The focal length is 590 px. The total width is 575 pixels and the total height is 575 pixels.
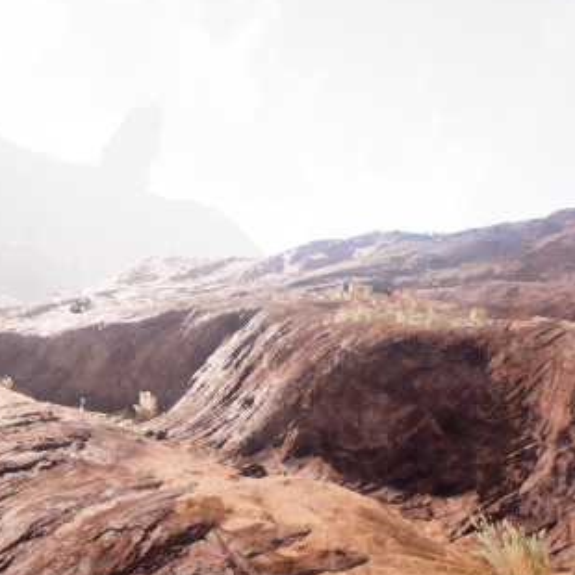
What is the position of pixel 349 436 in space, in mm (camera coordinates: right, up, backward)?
(784, -1994, -7781)

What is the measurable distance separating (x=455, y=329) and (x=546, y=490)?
3685 millimetres

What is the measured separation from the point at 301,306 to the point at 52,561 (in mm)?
9807

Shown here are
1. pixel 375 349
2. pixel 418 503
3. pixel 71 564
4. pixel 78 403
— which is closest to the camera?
pixel 71 564

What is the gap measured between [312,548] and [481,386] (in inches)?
218

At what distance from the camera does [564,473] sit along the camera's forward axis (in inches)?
241

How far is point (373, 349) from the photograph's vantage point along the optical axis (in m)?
9.02

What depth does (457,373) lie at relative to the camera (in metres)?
8.41

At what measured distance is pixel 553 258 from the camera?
2581 cm

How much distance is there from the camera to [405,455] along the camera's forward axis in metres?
7.41

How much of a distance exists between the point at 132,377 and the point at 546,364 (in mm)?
9511

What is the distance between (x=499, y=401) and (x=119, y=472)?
5154 millimetres

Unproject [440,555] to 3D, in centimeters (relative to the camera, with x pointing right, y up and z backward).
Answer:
(85, -153, -336)

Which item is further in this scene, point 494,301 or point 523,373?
point 494,301

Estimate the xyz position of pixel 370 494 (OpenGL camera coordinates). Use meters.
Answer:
(0.90, -2.35, -6.64)

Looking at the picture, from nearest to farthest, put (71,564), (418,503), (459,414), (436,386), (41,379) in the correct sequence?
(71,564)
(418,503)
(459,414)
(436,386)
(41,379)

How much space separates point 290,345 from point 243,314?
3.74 meters

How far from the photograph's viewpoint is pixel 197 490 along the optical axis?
365 centimetres

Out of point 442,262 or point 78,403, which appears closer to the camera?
point 78,403

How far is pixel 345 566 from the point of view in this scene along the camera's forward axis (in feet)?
9.32

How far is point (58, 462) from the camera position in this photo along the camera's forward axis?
4.48 metres

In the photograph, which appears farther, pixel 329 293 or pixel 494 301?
pixel 494 301

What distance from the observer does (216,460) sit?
7.93 m
